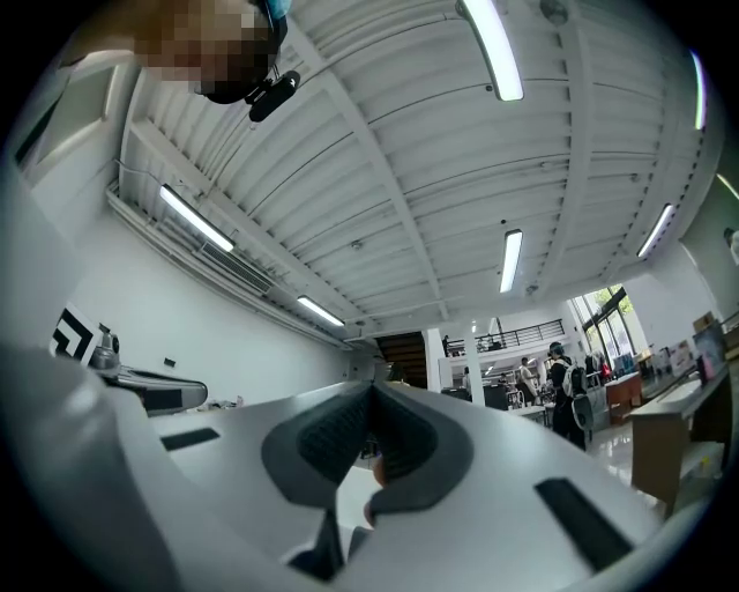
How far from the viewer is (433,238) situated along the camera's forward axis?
2.031 meters

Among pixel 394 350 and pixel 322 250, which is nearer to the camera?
pixel 322 250

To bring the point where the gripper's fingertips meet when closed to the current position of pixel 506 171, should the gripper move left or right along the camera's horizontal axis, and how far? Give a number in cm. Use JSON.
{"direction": "right", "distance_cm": 126.9}

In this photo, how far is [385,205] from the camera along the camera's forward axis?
5.571ft

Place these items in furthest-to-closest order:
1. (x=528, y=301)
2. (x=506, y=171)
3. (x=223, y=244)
(x=528, y=301), (x=223, y=244), (x=506, y=171)

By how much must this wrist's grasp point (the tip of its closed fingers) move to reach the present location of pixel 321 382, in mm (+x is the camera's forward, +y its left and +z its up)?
(4092, 1379, -2208)

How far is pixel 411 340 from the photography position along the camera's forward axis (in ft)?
14.425

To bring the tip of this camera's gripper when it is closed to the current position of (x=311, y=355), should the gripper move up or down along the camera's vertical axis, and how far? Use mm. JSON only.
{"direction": "down", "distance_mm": 1457}

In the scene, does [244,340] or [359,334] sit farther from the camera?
[359,334]

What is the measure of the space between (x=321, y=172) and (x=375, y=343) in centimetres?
442.1

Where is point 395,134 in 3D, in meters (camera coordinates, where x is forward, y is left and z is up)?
(1.114, -0.172, 1.316)

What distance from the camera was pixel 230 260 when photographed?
7.222 feet

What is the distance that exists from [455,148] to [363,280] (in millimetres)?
2144

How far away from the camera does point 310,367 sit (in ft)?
13.174

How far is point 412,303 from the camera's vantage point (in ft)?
11.094

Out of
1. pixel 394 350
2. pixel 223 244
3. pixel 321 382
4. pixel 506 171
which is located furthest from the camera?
pixel 394 350

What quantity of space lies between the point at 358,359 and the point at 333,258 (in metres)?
4.028

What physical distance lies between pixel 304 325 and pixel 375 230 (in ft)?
9.095

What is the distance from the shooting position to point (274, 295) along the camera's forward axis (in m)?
3.353

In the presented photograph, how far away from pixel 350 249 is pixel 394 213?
0.768 m

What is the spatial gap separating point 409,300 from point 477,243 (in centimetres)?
163.1

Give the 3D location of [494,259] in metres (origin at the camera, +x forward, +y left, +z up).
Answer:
(2.227, -1.762, 0.534)

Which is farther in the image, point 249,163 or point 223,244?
point 223,244

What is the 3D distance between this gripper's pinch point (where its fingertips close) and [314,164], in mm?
1845

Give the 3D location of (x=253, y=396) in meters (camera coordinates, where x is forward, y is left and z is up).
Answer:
(2.606, 2.261, -1.869)

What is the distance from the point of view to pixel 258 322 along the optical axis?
313.6 centimetres

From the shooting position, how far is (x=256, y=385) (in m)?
2.734
